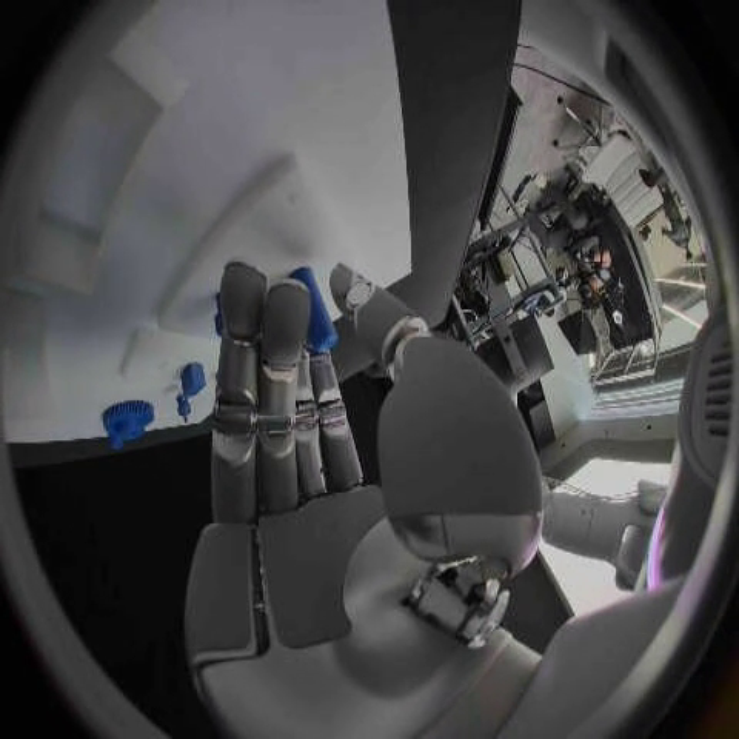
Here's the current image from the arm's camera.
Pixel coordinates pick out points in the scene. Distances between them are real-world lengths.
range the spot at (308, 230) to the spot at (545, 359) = 1326 mm
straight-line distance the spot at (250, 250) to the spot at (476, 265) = 1285 mm
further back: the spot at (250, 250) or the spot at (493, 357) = the spot at (493, 357)
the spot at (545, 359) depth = 903 mm
